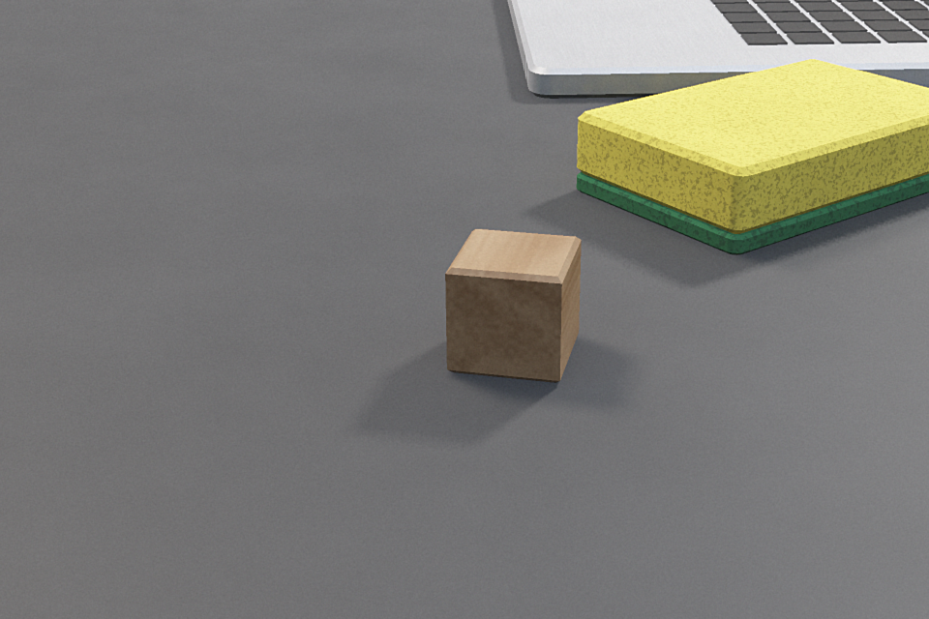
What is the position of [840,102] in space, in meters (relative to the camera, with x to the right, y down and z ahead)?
(0.119, -0.066, 0.443)

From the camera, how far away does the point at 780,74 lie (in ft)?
1.552

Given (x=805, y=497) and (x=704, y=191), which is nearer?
(x=805, y=497)

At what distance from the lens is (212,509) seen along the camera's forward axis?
0.917 feet

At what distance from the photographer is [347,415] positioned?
0.314 metres

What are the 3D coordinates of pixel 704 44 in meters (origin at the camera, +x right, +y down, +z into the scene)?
(0.098, -0.108, 0.570)

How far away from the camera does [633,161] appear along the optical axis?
419mm

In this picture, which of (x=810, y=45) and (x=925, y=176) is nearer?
(x=925, y=176)

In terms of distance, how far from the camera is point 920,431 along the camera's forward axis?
30.5cm

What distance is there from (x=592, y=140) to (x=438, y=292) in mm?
88

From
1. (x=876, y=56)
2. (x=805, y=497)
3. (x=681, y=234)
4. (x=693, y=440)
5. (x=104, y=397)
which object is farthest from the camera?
(x=876, y=56)

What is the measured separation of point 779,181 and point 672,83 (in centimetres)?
15.4

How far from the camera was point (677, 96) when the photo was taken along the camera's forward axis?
451 mm

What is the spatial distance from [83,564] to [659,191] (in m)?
0.215

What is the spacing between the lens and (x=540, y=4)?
64.0cm

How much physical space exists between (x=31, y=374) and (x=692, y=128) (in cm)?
20.5

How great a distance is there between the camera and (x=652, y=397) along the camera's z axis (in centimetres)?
32.0

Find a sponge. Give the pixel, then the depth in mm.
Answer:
[760, 153], 398 mm
